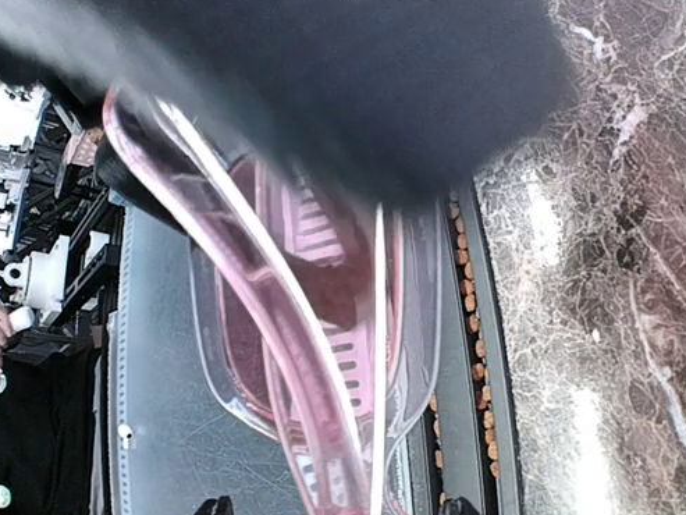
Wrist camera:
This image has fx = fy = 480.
- how far is it the point at column 27, row 302 to the point at column 29, row 188
I need it in cm. A rough figure will do. Don't use digits.
- Two hundred fifty-eight centimetres
- Work out how far the point at column 20, row 280 is from the camera's viewpoint. I need it in cm. A rough figure will do. Don't use digits.
- Seventy-four centimetres
- Would you say the point at column 681, row 384 sits under 6.9 centimetres away from the camera? Answer yes or no.
- No
- Let me know the depth of the point at column 27, row 465. I need it in cm. A rough figure will do. Don't use digits.
- Sixty-seven centimetres
- the point at column 29, row 188 or the point at column 27, row 302 nearer to camera
- The point at column 27, row 302
- Is the point at column 457, row 465 in excess of 31 centimetres from the lens? Answer yes or no.
- No
- How far is the point at column 103, row 345 from me, looking through this camera? I need it in cm. A rough figure will do. Don't use digits.
- Sixty centimetres
- The point at column 681, row 384 from the point at column 20, row 280, distance? I need it in cm. A rough figure will do. Don't use digits.
- Ninety-four centimetres
